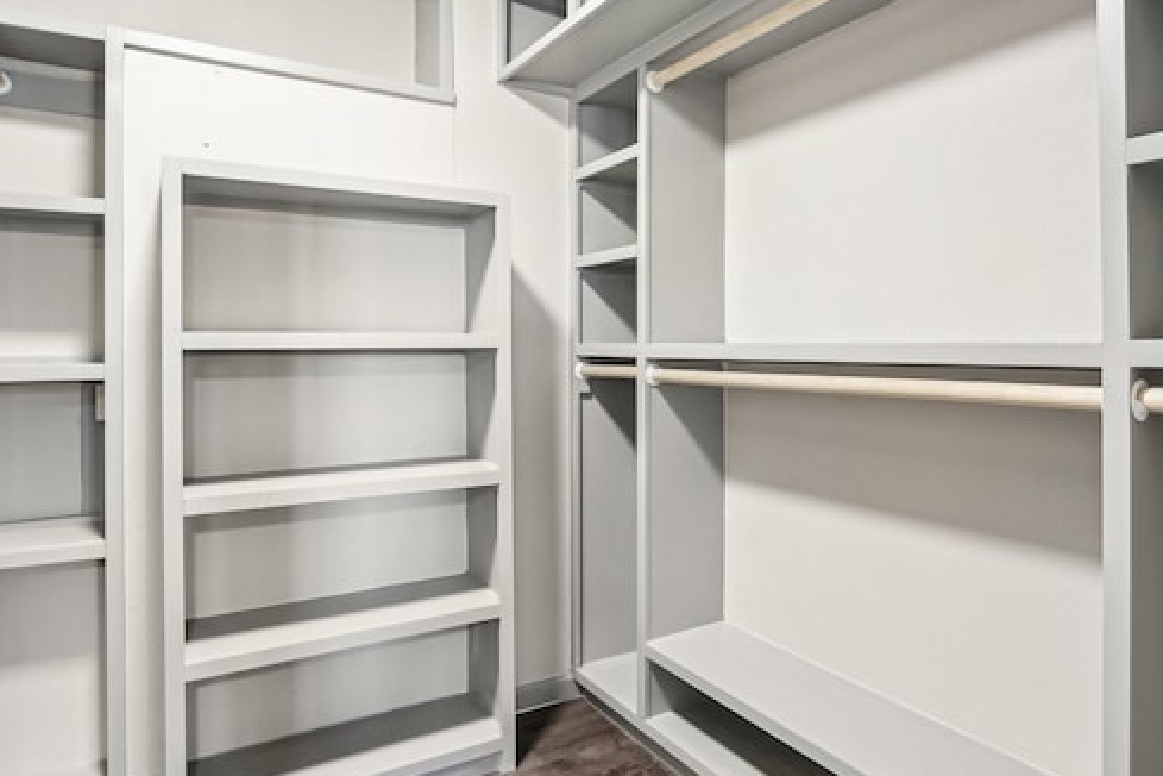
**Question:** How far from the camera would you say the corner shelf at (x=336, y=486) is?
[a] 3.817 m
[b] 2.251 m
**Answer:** b

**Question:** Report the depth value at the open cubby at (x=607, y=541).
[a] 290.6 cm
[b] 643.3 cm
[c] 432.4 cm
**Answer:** a

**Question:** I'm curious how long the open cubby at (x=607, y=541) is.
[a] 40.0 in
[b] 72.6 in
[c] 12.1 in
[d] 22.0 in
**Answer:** a

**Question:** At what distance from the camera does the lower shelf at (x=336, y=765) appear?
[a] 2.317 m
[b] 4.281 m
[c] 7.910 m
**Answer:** a

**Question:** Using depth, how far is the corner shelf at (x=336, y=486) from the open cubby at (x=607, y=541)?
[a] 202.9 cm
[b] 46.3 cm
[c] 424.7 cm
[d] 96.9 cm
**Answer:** d

